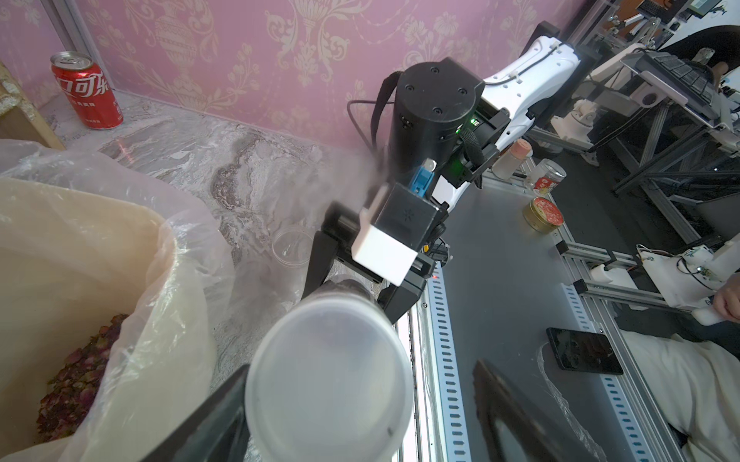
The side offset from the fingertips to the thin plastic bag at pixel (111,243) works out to 0.204 m left.
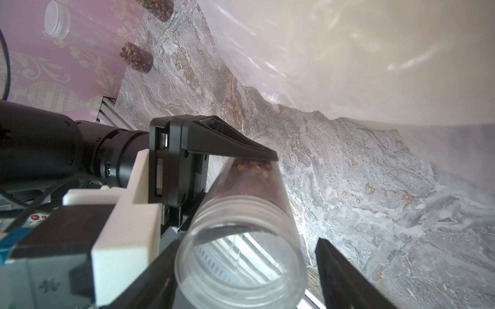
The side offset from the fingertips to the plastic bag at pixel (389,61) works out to 0.039 m right.
